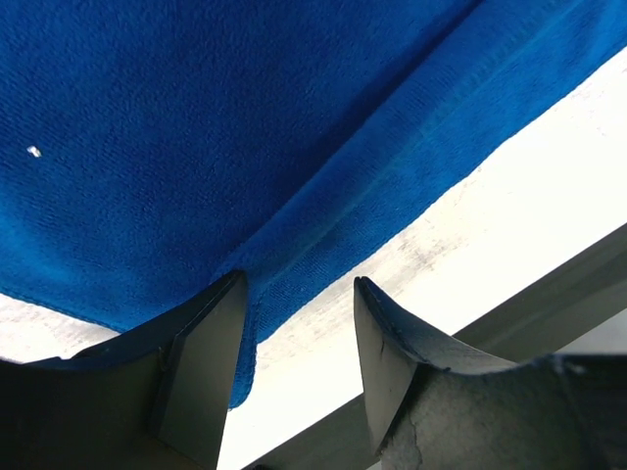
Of the surface at (432, 229) and the surface at (383, 64), the one nearer the lens is the surface at (383, 64).
Of the surface at (523, 84) and the surface at (97, 243), the one nearer the lens is the surface at (97, 243).
Of the surface at (610, 267) and the surface at (168, 223), the one nearer the lens is the surface at (168, 223).
A straight line from the surface at (432, 229) to the towel located at (245, 127) would be 11 cm long.
The real-world distance between the surface at (425, 134) and the surface at (168, 223) is approximately 9 cm.
The distance between the lens and the towel located at (245, 127) is 12 cm.
In camera coordinates, the surface at (425, 134) has a depth of 14 cm.
The segment joining the surface at (523, 84) and the surface at (97, 243) has a length of 16 cm.
